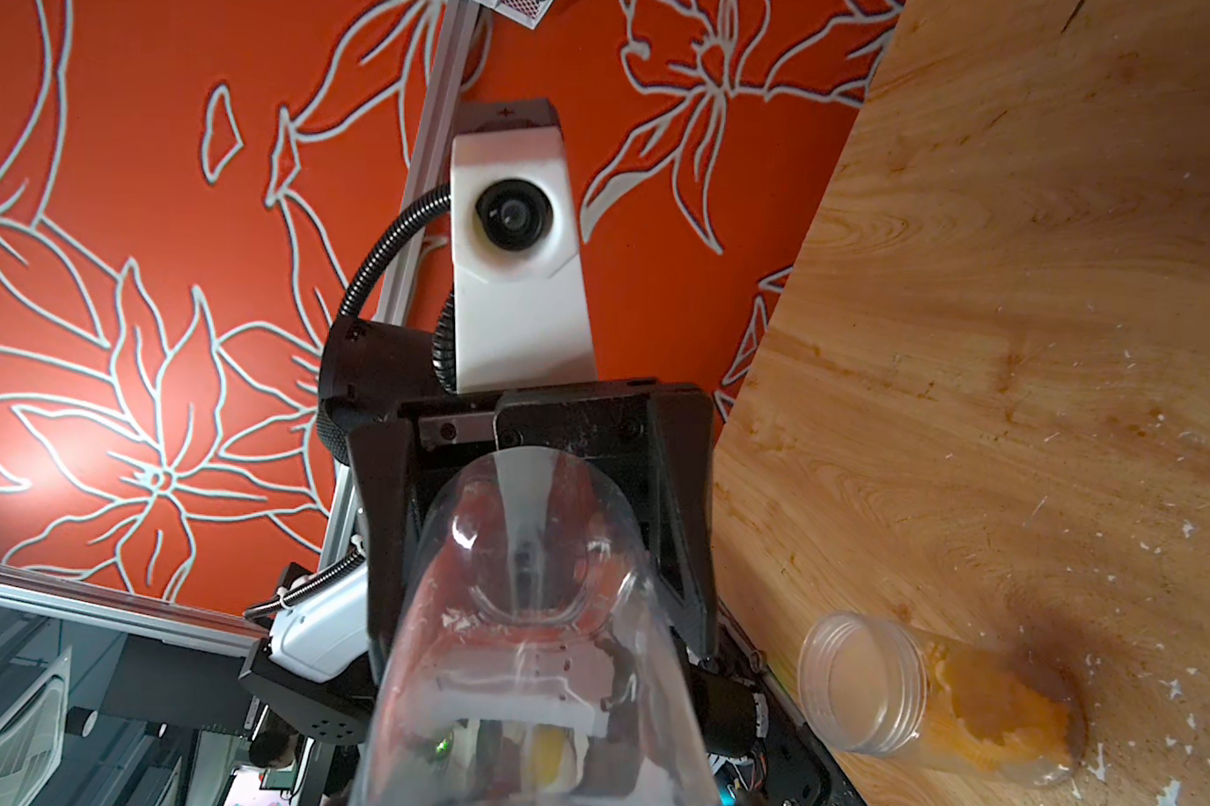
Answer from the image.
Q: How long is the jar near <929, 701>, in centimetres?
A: 14.6 cm
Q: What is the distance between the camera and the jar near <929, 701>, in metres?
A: 0.287 m
